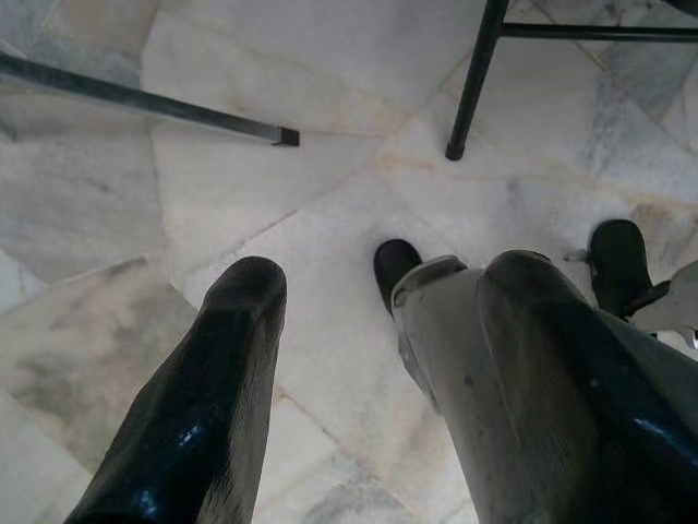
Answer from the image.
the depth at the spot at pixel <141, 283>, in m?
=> About 0.578 m
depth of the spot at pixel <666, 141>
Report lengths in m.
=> About 0.565 m
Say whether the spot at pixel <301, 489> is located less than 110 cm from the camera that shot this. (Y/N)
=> Y
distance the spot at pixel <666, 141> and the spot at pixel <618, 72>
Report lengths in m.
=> About 0.109 m
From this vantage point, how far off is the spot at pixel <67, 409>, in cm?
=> About 58.1 cm
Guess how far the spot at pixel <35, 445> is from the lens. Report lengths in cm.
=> About 58.4 cm
